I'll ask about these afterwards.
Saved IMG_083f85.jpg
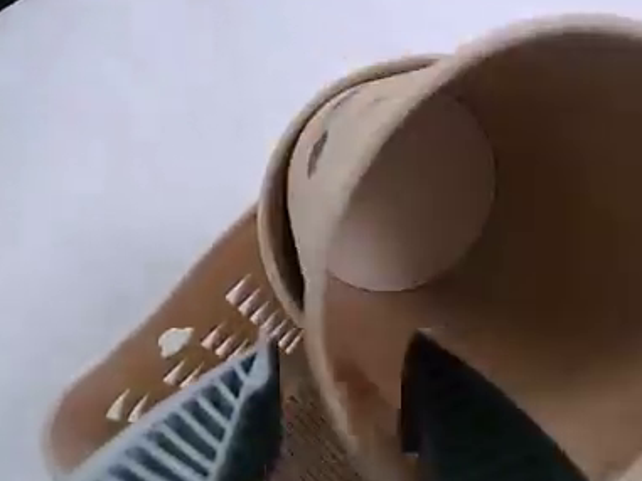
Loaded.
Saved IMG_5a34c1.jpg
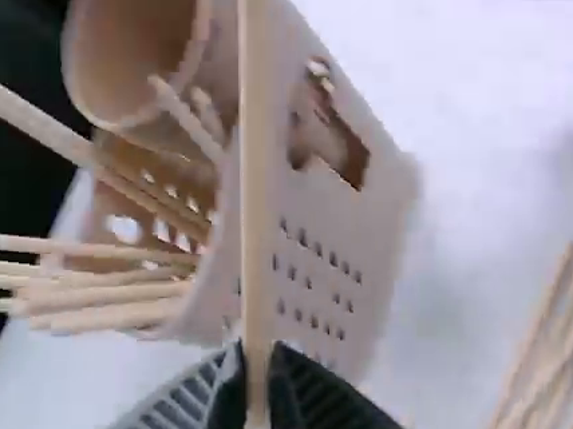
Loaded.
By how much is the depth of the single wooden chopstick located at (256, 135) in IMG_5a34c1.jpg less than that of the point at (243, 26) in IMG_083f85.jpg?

0.248 meters

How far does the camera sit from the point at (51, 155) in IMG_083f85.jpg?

0.360 meters

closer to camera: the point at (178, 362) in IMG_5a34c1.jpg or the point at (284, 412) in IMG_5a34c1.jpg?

the point at (284, 412) in IMG_5a34c1.jpg

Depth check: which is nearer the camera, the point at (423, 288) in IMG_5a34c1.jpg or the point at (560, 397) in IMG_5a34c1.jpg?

the point at (560, 397) in IMG_5a34c1.jpg

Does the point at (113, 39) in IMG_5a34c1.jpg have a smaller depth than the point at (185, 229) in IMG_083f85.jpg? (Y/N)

Y

